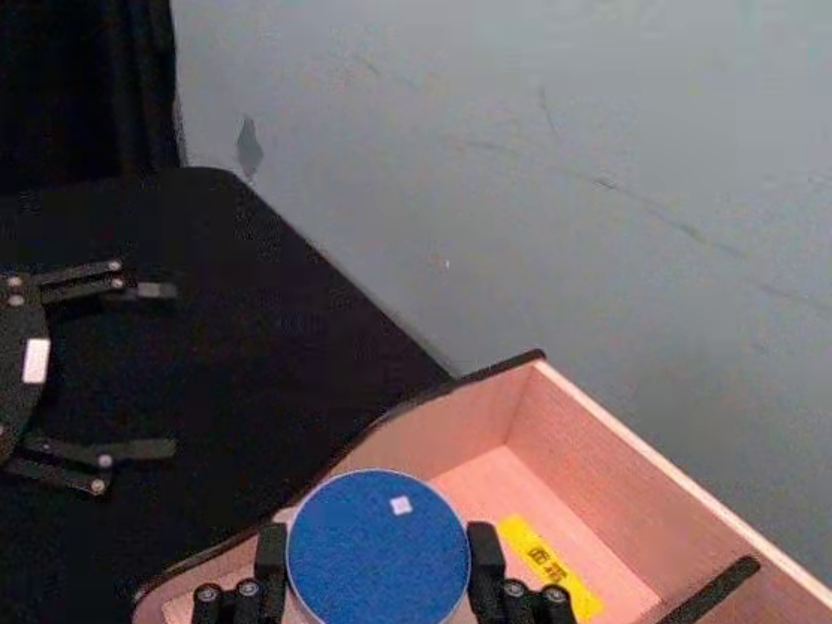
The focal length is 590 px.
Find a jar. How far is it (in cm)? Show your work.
Pixel: (376, 558)
Endpoints: (287, 575), (468, 564)
Span in the image = √((468 − 287)² + (575 − 564)²) = 181 px
True span ≈ 4.5 cm
Distance = focal length × true span ÷ span in the image = 590 × 4.5 ÷ 181 = 14.7 cm
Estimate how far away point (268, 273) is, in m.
0.550
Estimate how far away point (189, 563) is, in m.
0.215
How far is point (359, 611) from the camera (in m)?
0.142
